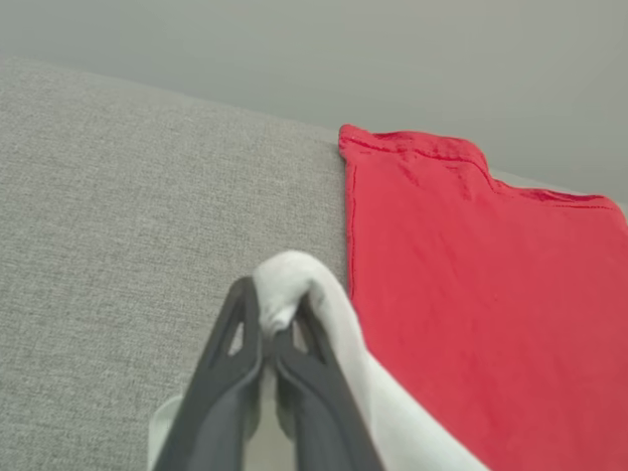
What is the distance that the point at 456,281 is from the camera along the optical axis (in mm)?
276

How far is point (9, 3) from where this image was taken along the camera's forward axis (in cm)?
54.8

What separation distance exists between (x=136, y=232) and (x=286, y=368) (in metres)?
0.172

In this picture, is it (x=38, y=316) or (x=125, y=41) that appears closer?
(x=38, y=316)

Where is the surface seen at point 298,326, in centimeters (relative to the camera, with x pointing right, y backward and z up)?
(-0.3, -8.9, -1.7)

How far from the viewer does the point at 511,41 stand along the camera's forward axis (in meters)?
0.597

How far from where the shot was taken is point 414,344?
0.228m

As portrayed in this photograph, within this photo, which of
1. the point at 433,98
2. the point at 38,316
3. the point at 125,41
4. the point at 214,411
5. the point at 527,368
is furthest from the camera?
the point at 433,98

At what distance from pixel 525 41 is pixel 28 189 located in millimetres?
563

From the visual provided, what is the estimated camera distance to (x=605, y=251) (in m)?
0.366

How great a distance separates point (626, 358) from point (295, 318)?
9.84 inches

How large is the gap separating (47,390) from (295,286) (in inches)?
4.72

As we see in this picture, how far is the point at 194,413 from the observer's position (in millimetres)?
67

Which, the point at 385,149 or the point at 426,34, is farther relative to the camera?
the point at 426,34

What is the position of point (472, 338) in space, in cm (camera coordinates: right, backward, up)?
(7.5, -24.4, -4.9)

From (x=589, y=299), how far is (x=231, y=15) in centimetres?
46.5

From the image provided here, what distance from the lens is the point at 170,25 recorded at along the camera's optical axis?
0.570m

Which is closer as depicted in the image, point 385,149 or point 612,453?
point 612,453

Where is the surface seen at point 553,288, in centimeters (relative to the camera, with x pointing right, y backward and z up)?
(13.7, -30.3, -3.1)

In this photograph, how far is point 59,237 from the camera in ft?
0.692

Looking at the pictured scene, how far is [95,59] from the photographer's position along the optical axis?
591 mm

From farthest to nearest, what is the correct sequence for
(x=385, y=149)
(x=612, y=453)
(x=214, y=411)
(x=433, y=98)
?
(x=433, y=98) > (x=385, y=149) > (x=612, y=453) > (x=214, y=411)

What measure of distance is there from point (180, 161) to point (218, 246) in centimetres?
7.6
